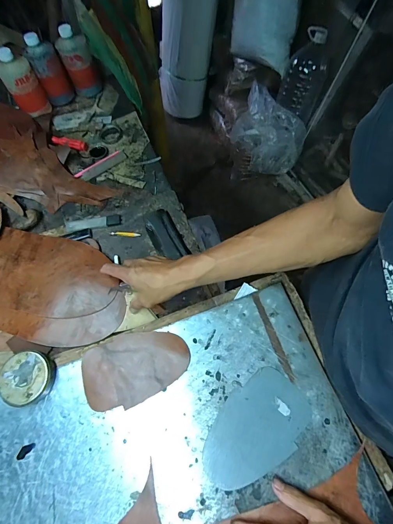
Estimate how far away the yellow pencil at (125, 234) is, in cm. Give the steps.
Edges: (110, 233), (140, 235)
Actual size across the line of sight ≈ 6.1 cm
Size in the image = sqrt((140 - 110)^2 + (235 - 233)^2) = 30 px
Focal length ≈ 290 px
Distance from the camera = focal length * actual size / size in the image = 290 * 6.1 / 30 = 59.0 cm
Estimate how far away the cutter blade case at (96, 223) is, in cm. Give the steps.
Edges: (65, 226), (121, 219)
Actual size across the line of sight ≈ 11.6 cm
Size in the image = sqrt((121 - 65)^2 + (226 - 219)^2) = 56 px
Distance from the camera = focal length * actual size / size in the image = 290 * 11.6 / 56 = 60.1 cm
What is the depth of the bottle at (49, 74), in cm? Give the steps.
Edges: (28, 32), (68, 104)
Actual size across the line of sight ≈ 20.7 cm
Size in the image = sqrt((68 - 28)^2 + (104 - 32)^2) = 82 px
Distance from the camera = focal length * actual size / size in the image = 290 * 20.7 / 82 = 73.2 cm
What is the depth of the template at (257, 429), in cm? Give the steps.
Edges: (297, 386), (207, 476)
Actual size across the line of sight ≈ 17.8 cm
Size in the image = sqrt((297 - 207)^2 + (476 - 386)^2) = 127 px
Distance from the camera = focal length * actual size / size in the image = 290 * 17.8 / 127 = 40.6 cm
